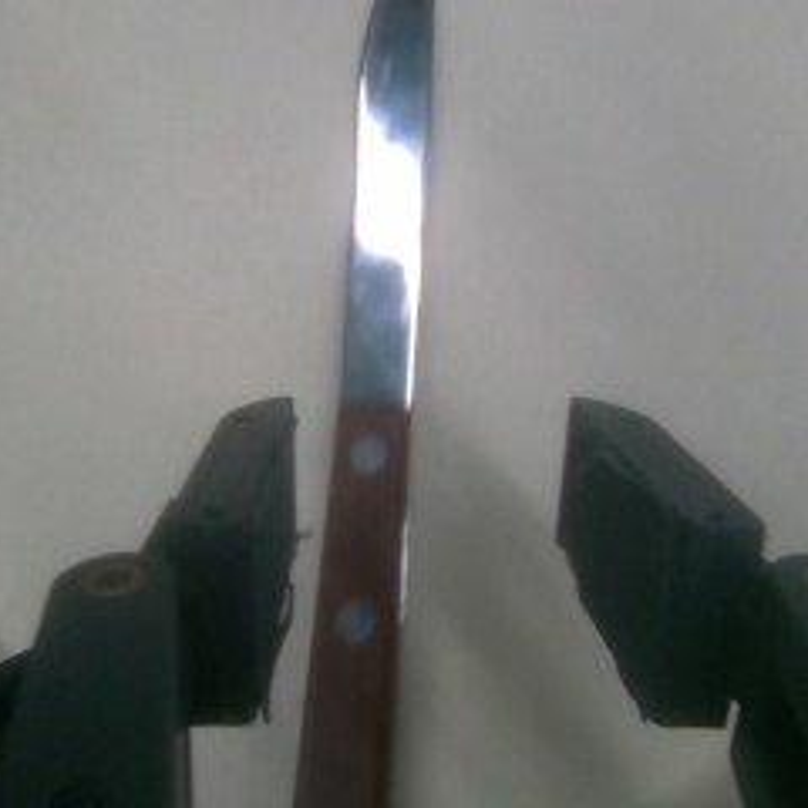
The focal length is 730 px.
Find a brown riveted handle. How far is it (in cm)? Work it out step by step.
Location: (351, 614)
Edges: (316, 604), (397, 610)
Span in pixels = √((397 - 316)² + (610 - 604)²) = 81 px
Physical span ≈ 1.4 cm
Depth = focal length · physical span / span in pixels = 730 · 1.4 / 81 = 12.6 cm
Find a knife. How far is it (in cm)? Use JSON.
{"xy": [402, 75], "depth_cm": 14.9}
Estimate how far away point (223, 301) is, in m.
0.146
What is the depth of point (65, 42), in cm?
16.0
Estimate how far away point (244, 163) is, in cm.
15.1
